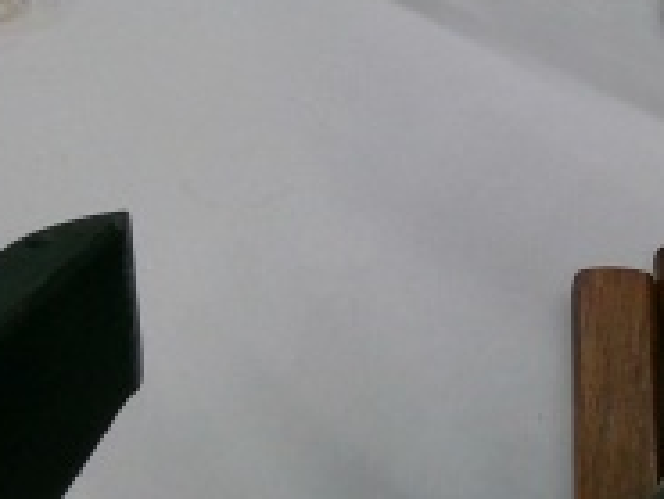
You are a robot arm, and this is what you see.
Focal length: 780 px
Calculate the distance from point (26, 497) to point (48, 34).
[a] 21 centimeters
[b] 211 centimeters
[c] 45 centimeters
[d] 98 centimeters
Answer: [a] 21 centimeters
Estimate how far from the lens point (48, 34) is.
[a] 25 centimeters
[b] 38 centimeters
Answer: [a] 25 centimeters
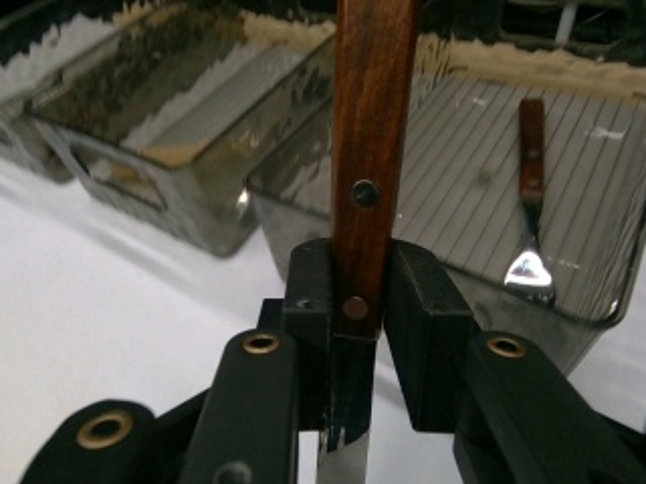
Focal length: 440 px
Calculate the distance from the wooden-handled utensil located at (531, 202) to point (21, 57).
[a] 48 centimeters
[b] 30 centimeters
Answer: [a] 48 centimeters
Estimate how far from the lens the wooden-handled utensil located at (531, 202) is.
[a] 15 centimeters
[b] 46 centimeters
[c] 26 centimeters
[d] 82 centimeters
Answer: [c] 26 centimeters
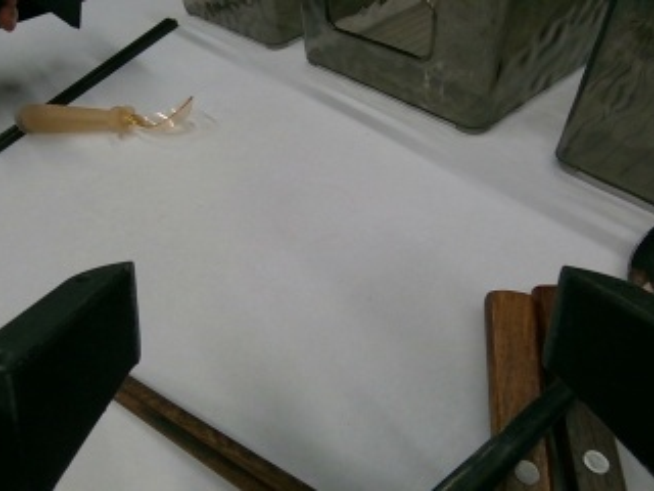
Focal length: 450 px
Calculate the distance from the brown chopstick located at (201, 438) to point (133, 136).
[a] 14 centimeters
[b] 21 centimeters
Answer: [b] 21 centimeters
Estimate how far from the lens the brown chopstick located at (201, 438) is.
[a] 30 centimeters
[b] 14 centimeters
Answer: [b] 14 centimeters
